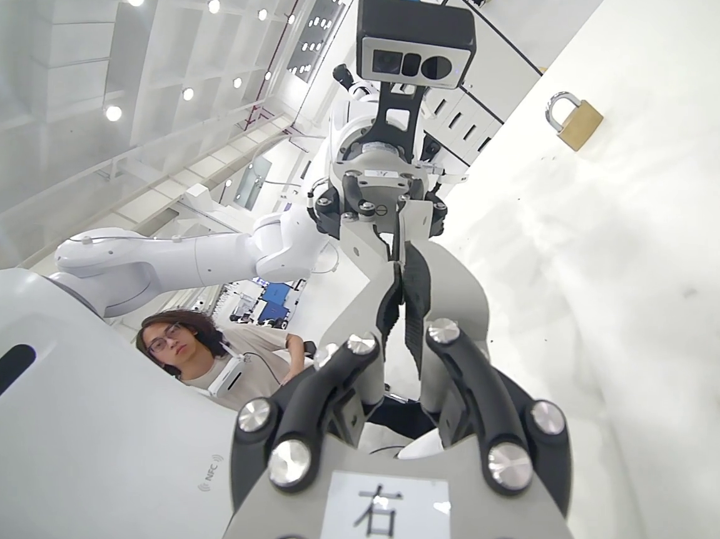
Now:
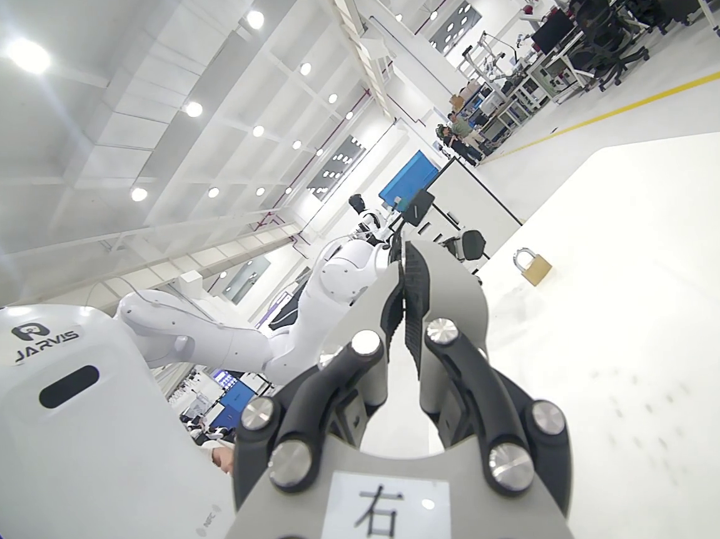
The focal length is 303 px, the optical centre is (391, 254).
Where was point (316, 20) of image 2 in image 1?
out of view
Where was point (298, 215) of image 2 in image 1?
[286, 104]
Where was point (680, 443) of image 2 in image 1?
out of view
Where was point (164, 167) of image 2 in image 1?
[126, 75]
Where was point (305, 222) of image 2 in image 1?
[295, 110]
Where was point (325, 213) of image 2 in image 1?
[315, 96]
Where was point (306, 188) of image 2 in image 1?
[287, 70]
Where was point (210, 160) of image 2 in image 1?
[172, 55]
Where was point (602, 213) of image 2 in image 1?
[685, 21]
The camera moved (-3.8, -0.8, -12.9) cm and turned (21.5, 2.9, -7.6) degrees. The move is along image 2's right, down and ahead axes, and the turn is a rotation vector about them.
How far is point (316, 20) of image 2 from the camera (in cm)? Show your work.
Same point in image 1: out of view, so can't triangulate
Depth ≈ 399.5 cm
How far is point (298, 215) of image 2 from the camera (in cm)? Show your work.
Same point in image 1: (286, 104)
Lens distortion: small
Without the rotation = (286, 104) rotated by (-21.5, -2.9, 7.6) degrees = (293, 215)
Disparity in x = 293 − 298 = -5 px, too small to triangulate
Depth ≈ 597.5 cm
